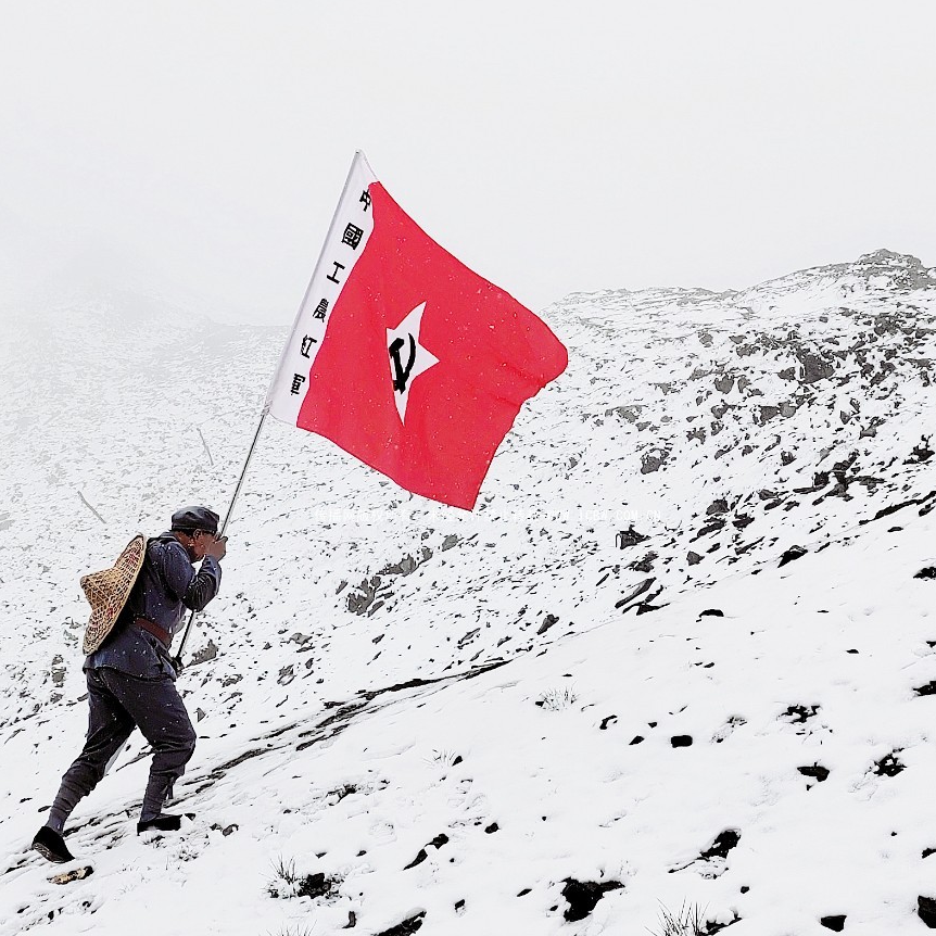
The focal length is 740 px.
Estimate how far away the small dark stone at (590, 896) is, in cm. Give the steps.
Opposite edges: (563, 887), (622, 886)
Actual size ≈ 33.1 cm
Apparent size = √((622 - 563)² + (887 - 886)²) = 59 px
Distance = focal length × actual size / apparent size = 740 × 33.1 / 59 = 415.2 cm
